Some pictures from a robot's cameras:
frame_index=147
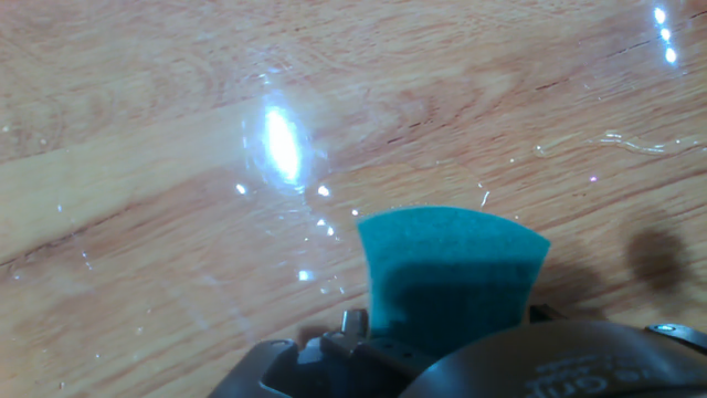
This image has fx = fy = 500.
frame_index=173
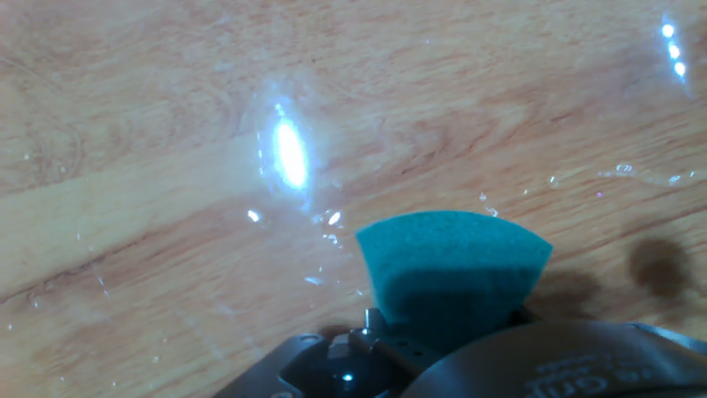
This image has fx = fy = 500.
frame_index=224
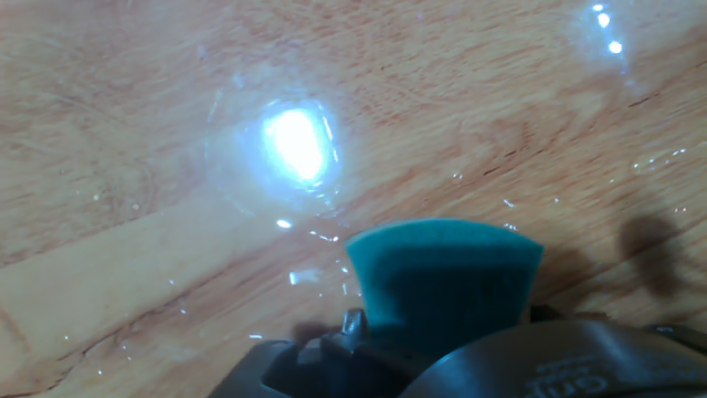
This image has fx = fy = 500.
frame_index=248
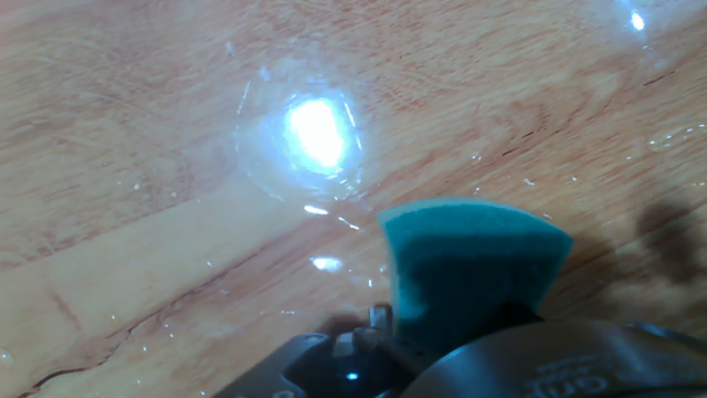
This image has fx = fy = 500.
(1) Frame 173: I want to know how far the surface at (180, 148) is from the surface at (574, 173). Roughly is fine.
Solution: 181 millimeters
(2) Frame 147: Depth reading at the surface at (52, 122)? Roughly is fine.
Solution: 222 millimeters
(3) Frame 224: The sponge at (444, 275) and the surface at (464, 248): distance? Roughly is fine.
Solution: 15 millimeters
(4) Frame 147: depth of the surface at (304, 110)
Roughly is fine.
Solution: 226 millimeters
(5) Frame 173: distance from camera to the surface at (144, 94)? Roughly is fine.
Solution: 227 millimeters
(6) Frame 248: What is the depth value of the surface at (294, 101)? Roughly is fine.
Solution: 231 millimeters
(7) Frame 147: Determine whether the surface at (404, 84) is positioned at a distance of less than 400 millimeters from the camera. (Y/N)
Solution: Y
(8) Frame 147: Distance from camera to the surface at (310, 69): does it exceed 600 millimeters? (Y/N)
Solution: N
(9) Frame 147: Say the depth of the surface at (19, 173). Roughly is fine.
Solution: 221 millimeters
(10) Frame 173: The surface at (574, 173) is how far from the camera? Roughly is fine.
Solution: 231 millimeters
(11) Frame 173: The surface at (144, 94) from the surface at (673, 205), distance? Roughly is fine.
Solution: 248 millimeters
